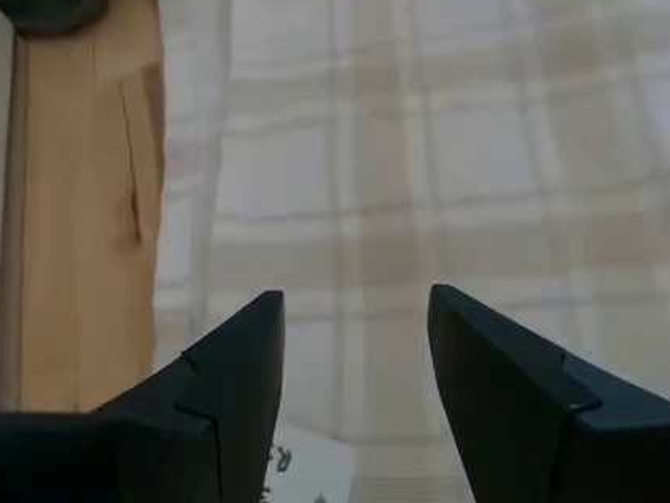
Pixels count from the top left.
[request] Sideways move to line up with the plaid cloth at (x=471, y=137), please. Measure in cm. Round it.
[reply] right: 5 cm
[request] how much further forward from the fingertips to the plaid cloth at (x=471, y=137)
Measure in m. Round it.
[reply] 0.10 m
